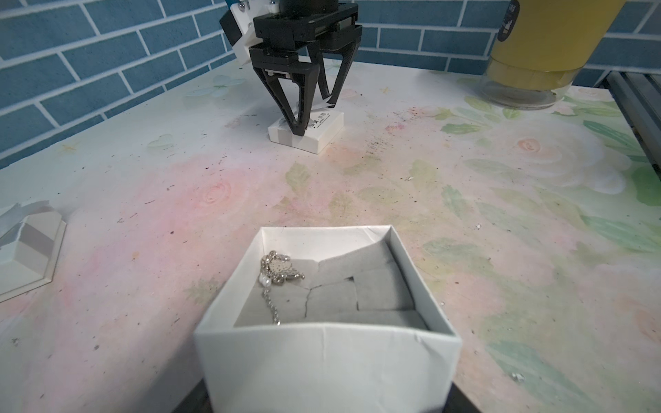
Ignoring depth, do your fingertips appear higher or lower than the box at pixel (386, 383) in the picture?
higher
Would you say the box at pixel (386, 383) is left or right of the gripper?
right
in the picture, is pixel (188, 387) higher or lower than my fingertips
lower
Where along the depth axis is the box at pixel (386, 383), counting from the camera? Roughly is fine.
6 centimetres
